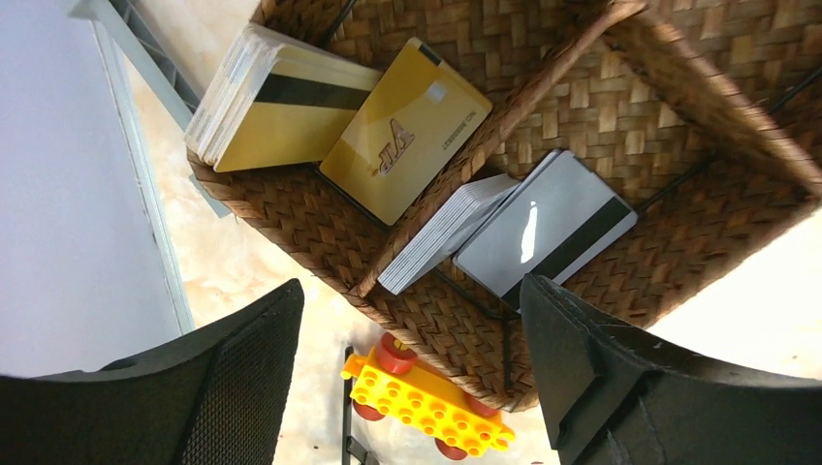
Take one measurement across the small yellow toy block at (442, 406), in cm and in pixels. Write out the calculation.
Real size ≈ 11.9 cm
Edge pixels: (346, 362), (513, 440)
Size in pixels = sqrt((513 - 346)^2 + (440 - 362)^2) = 184 px
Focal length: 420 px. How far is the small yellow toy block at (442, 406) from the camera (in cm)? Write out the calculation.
Depth = focal length * real size / size in pixels = 420 * 11.9 / 184 = 27.2 cm
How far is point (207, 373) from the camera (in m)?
0.075
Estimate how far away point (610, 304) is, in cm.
19.0
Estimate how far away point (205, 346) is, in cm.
8.4
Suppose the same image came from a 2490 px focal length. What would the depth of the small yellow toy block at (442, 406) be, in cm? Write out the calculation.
Depth = focal length * real size / size in pixels = 2490 * 11.9 / 184 = 161.0 cm
